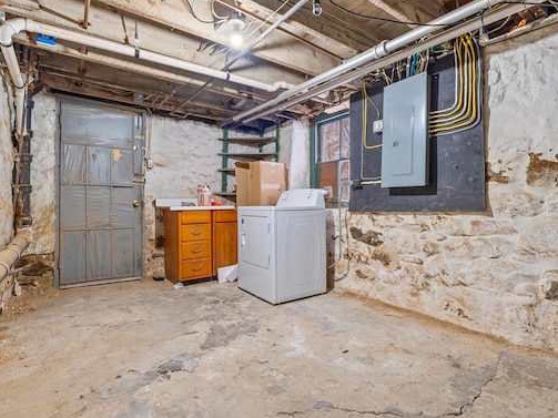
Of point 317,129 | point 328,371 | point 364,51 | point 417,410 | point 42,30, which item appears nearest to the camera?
point 417,410

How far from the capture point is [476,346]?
6.33ft

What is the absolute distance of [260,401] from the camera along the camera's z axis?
138cm

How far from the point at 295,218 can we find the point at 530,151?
1781mm

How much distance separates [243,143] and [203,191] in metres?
1.09

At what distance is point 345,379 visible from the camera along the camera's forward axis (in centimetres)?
155

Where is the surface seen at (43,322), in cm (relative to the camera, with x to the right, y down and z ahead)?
(-184, 88, 232)

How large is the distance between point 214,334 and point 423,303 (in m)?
1.66

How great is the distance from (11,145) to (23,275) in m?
1.39

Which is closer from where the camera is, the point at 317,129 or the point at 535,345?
the point at 535,345

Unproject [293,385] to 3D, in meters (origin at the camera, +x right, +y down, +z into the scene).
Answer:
(0.07, 0.89, 1.50)

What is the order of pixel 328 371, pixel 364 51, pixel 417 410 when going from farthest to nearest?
pixel 364 51 → pixel 328 371 → pixel 417 410

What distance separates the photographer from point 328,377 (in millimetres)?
1572

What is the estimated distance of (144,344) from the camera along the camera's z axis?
1942 mm

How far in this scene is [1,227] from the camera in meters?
2.33

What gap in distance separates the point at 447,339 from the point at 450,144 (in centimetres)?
139

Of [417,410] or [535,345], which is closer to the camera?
[417,410]

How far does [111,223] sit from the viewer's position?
3.57 m

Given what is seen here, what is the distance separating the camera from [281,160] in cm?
423

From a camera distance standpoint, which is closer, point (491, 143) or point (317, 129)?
point (491, 143)

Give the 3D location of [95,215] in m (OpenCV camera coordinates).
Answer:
(-2.16, 0.08, 3.48)

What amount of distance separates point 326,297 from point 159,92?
2.90 metres

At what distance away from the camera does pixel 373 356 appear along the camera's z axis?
1794 millimetres
